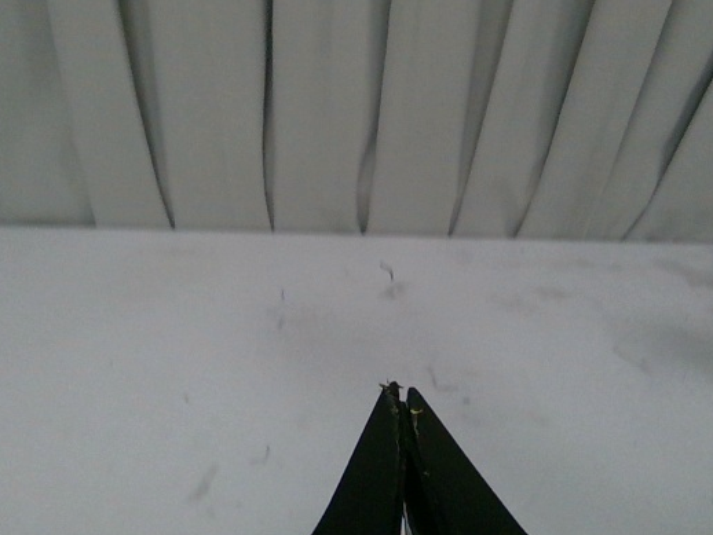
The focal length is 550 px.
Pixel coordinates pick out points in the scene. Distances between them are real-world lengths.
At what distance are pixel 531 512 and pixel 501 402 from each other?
0.103m

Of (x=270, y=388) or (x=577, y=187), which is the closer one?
(x=270, y=388)

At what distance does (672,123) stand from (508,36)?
222mm

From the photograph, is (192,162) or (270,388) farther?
(192,162)

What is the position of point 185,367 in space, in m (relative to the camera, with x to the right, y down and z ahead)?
(-0.150, 0.088, 0.475)

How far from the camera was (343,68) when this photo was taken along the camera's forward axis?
0.560 meters

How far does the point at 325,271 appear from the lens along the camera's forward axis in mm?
623

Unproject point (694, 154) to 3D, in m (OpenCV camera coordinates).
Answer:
(0.389, -0.130, 0.635)

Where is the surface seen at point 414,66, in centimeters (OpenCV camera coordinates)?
(5.9, -20.4, 55.7)

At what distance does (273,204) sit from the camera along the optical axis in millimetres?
665

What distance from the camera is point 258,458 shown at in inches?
15.47

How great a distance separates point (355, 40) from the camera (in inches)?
21.44

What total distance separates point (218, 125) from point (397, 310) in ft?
0.908

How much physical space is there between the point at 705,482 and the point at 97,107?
25.29 inches

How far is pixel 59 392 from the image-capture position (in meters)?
0.440

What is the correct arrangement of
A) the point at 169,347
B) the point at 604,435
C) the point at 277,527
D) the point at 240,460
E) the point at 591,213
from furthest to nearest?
the point at 591,213, the point at 169,347, the point at 604,435, the point at 240,460, the point at 277,527

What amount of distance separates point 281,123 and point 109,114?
0.598 ft

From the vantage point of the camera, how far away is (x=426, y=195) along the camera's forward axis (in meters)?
0.661

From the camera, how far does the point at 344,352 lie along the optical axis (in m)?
0.503

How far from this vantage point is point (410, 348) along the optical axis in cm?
51.4

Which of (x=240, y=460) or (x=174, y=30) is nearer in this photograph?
(x=240, y=460)

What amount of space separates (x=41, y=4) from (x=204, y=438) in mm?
442

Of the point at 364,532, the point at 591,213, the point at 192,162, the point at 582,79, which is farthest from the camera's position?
the point at 591,213
